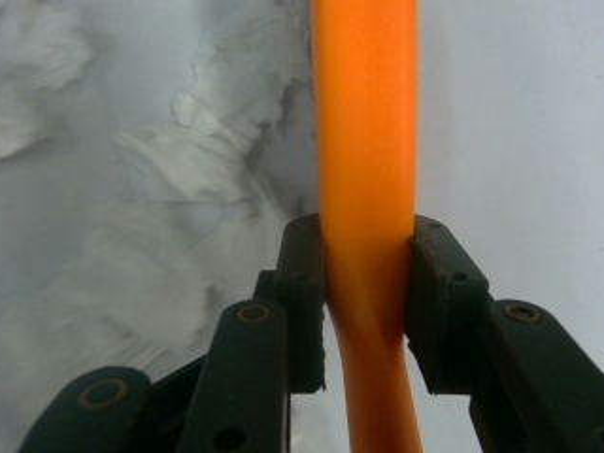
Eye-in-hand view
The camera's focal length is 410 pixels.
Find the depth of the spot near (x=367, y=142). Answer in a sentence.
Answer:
Its depth is about 0.084 metres.
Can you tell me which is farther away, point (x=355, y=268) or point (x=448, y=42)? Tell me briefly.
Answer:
Point (x=448, y=42).
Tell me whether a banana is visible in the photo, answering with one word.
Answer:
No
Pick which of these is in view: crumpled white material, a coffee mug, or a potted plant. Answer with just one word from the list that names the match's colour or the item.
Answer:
White
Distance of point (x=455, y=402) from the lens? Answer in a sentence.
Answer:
It's 0.179 metres away.
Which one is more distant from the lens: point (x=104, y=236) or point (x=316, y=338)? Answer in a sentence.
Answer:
It would be point (x=104, y=236).
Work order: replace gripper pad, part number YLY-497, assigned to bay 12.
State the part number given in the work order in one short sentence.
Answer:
The part number is YLY-497.
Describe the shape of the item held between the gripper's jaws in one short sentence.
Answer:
It is long, straight and narrow, like a stick or handle.
